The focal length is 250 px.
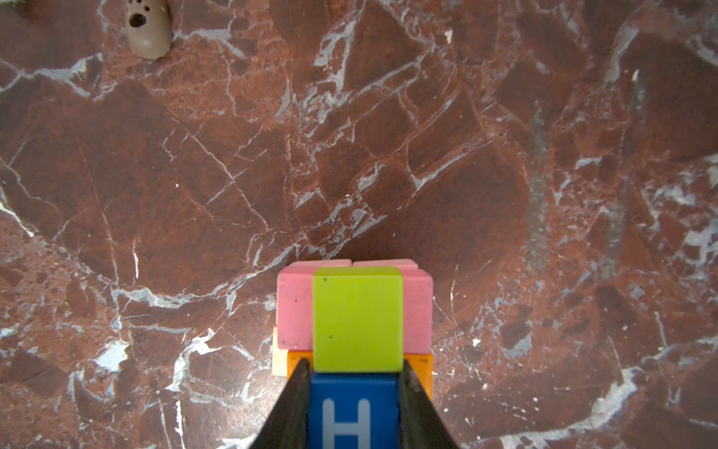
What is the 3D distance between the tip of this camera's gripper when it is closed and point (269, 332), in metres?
0.068

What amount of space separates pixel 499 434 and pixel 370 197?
0.488 feet

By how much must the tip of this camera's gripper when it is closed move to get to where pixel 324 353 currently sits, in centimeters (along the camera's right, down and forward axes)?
(-0.7, -1.1, -1.1)

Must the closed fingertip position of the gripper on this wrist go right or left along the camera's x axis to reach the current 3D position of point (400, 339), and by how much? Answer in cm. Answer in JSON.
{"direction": "right", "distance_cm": 1.8}

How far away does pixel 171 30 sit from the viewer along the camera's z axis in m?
0.136

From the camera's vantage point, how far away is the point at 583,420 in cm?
14.6

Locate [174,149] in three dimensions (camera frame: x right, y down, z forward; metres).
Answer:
(-0.097, -0.040, 0.140)

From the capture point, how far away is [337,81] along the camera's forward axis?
5.40 inches

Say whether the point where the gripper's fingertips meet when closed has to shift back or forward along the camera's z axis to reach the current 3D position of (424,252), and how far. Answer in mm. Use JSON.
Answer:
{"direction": "forward", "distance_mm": 47}

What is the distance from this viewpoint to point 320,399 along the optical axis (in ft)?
0.267

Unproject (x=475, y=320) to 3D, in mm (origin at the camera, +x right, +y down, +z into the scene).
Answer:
(71, 50, 143)

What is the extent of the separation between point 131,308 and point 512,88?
24.2 cm

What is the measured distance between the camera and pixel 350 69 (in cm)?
13.7

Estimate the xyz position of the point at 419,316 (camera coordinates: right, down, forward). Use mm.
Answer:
(27, 33, 98)

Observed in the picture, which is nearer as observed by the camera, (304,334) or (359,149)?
(304,334)

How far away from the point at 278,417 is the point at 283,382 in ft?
0.294

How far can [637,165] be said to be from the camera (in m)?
0.138

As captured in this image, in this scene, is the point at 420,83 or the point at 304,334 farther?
the point at 420,83

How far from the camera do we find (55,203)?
0.142 m

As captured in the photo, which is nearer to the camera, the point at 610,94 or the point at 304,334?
the point at 304,334

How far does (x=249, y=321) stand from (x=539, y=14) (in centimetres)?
22.3

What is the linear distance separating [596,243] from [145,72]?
264 millimetres

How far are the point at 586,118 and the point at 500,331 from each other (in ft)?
0.392

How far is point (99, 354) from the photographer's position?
146 millimetres

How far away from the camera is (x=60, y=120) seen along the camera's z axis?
0.140 meters
